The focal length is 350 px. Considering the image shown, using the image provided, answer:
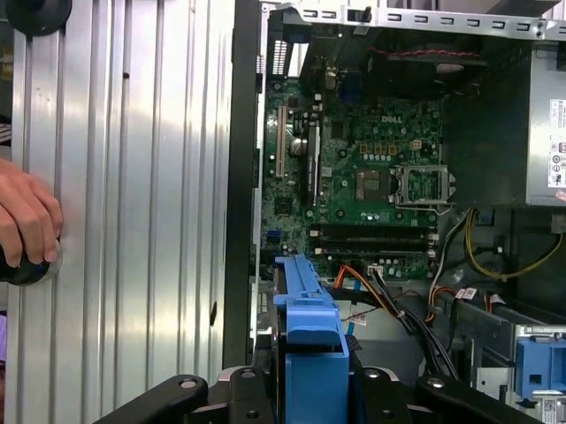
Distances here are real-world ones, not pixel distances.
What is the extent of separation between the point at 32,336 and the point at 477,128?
584mm

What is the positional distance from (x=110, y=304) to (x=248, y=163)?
11.63 inches

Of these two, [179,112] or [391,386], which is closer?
[391,386]

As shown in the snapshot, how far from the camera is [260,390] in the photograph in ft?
0.347

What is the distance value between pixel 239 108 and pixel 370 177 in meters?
0.222

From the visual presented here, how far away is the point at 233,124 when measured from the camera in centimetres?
27.4

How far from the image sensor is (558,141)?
0.305 metres

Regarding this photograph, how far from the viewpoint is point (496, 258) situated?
0.459 m

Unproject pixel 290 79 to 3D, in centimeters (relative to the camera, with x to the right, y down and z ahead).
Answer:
(1.1, -17.2, 43.3)

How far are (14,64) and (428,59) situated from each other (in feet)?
1.593

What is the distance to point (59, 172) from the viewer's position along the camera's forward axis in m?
0.442

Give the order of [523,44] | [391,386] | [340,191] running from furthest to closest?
[340,191] → [523,44] → [391,386]

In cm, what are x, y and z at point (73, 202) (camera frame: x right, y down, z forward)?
(-26.3, -1.8, 43.9)

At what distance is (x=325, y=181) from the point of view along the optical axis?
437mm

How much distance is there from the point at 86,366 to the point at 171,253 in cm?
18.0

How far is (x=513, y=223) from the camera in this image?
1.498ft

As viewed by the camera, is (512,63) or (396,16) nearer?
(396,16)

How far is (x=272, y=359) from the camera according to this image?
0.141 m

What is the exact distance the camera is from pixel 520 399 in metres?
0.303

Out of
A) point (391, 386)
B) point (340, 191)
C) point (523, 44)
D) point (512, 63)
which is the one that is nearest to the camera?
point (391, 386)

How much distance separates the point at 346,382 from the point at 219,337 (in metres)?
0.357

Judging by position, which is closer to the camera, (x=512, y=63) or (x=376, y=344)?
(x=512, y=63)

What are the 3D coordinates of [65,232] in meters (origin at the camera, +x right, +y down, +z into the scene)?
(-0.272, 0.020, 0.438)
